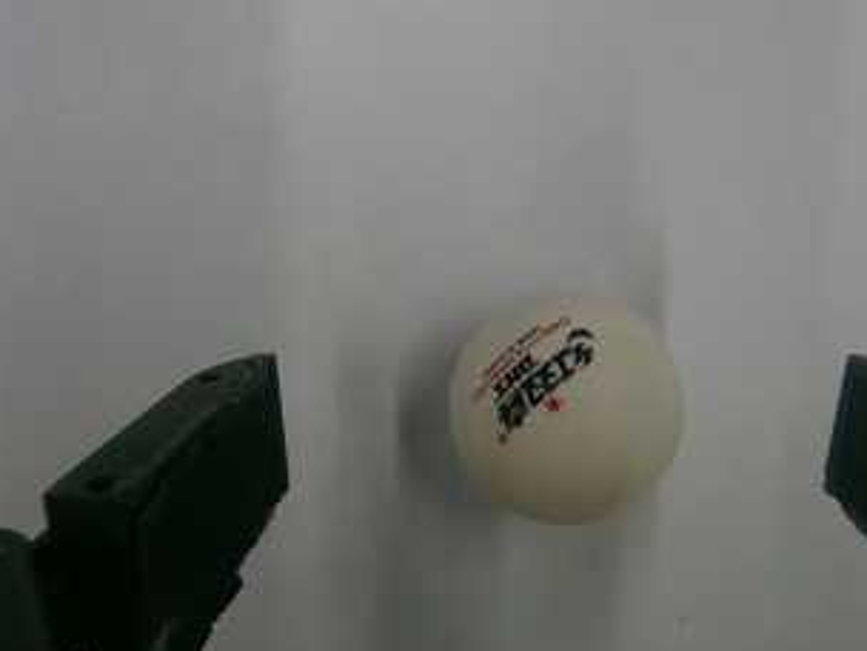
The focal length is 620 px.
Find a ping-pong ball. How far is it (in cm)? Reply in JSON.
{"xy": [566, 392], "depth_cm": 9.2}
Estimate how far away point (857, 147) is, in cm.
13.4
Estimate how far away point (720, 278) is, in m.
0.134
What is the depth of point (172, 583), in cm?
6.3
